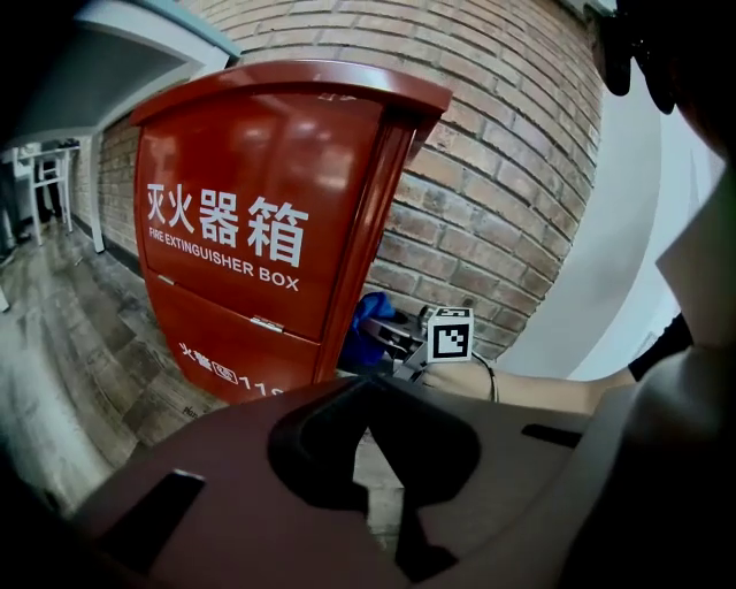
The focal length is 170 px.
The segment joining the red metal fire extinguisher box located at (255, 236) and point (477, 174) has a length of 382 millimeters.
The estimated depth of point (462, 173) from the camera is 268 millimeters.
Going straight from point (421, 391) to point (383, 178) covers 125 millimeters.
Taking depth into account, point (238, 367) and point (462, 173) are 504 millimeters apart.
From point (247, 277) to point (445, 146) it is 376 millimeters.
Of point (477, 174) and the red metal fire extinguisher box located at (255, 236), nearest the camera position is the red metal fire extinguisher box located at (255, 236).
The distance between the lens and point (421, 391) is 76 millimeters.
